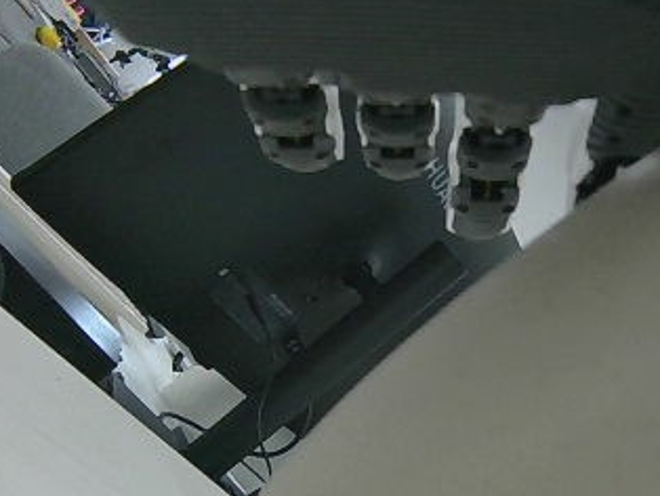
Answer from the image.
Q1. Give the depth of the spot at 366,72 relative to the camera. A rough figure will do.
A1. Its depth is about 9 cm.

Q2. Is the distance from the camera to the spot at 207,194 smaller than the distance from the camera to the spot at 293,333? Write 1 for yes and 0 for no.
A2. 1

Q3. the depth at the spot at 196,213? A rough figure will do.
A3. It's about 77 cm away.

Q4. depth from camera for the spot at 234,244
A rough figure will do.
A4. About 82 cm from the camera.

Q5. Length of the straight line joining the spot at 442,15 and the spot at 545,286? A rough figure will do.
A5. It comes to 4 cm.

